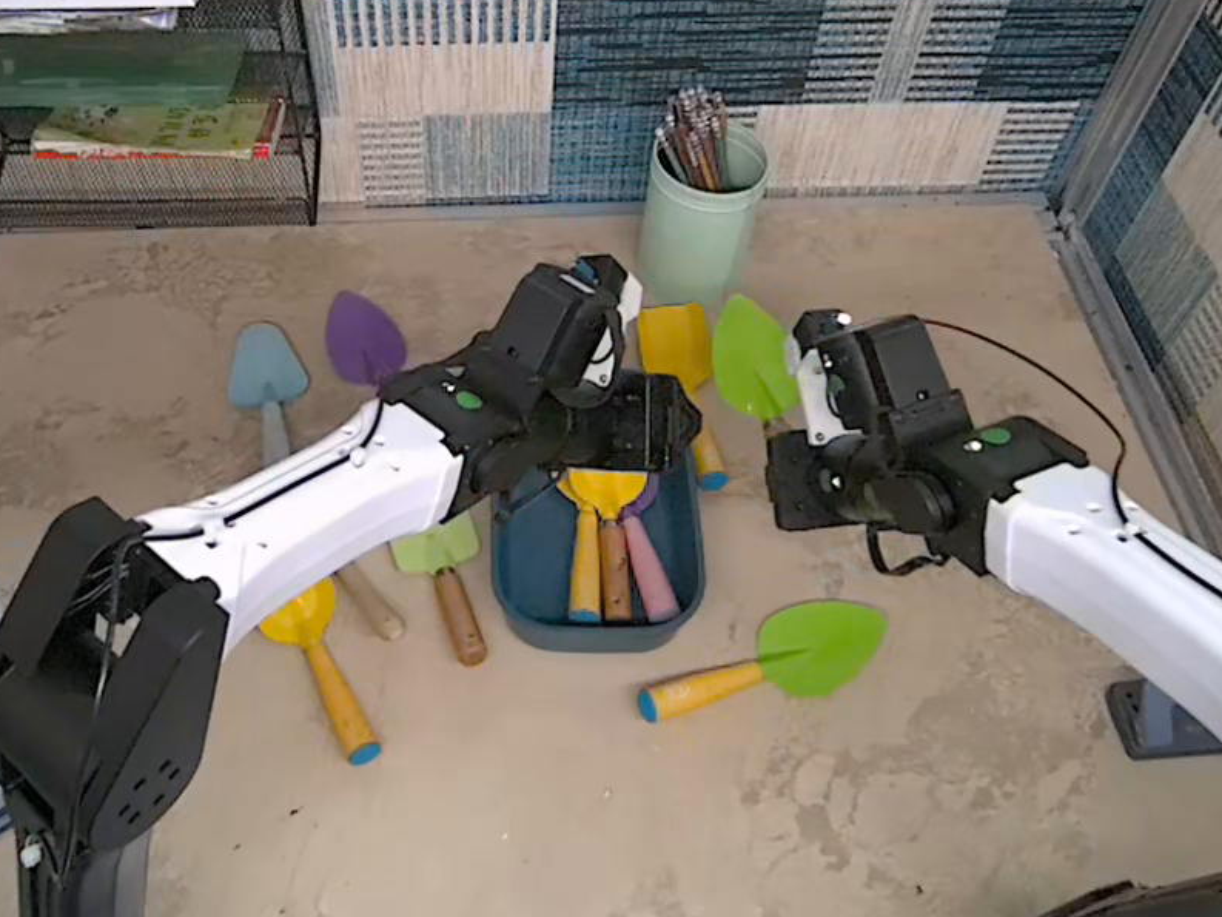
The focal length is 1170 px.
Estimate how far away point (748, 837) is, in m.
0.836
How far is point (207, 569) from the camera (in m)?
0.509
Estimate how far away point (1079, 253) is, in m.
1.250
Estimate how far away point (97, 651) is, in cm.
53.9
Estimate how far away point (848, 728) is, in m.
0.897
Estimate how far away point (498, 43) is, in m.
1.127
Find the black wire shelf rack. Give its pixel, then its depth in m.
(204, 117), 1.038 m
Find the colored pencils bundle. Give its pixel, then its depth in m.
(694, 130), 1.052 m
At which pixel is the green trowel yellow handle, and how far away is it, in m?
(809, 649), 0.928 m
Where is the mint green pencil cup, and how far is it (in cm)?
(698, 245), 109.1 cm
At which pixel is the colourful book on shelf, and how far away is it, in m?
(211, 130), 1.026 m
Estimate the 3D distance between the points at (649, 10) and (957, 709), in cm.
65.3
